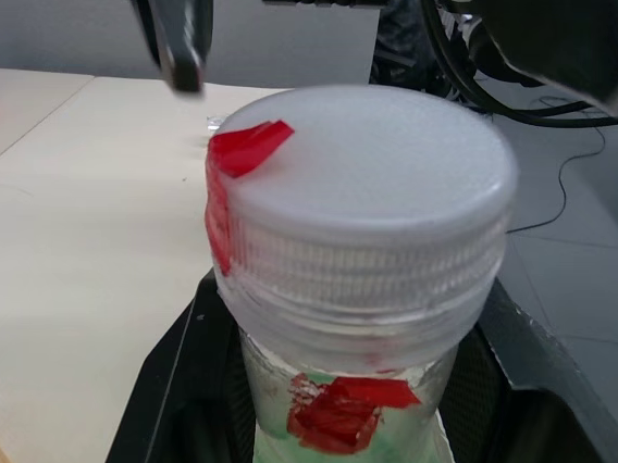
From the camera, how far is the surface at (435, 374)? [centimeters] ~6.3 cm
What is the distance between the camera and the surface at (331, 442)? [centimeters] ~6.2 cm
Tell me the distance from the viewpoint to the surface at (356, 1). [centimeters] ~12.6 cm
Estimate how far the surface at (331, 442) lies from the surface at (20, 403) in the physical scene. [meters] ~0.227 m
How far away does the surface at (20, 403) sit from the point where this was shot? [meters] ~0.218 m
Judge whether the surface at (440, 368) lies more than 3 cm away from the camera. yep
